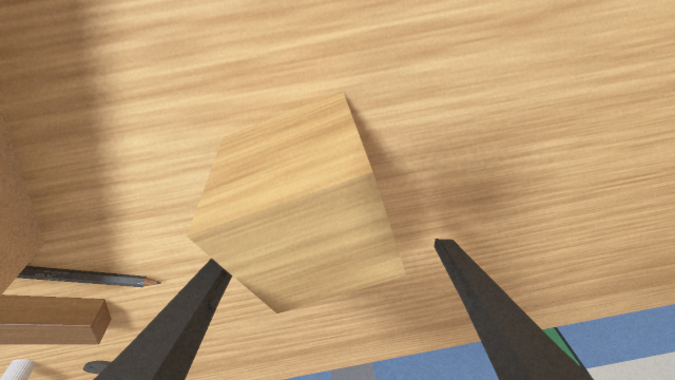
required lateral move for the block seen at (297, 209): Left.
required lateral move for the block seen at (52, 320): Left.
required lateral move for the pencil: Left.
